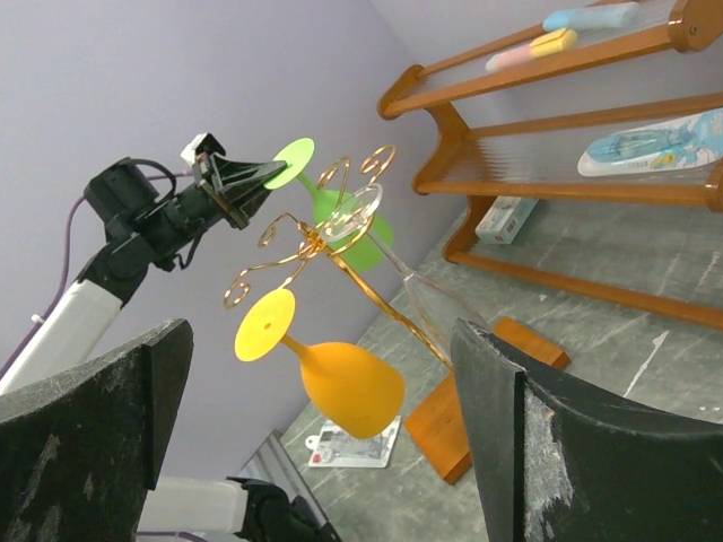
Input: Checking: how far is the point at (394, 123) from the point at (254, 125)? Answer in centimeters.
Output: 27.0 cm
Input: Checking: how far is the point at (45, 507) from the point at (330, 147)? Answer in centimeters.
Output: 86.0 cm
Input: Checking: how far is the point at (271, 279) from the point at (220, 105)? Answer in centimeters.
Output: 30.9 cm
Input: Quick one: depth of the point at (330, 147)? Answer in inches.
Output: 35.1 in
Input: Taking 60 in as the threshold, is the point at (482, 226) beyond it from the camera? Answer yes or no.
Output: no
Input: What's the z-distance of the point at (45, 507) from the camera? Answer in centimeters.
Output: 7.4 cm
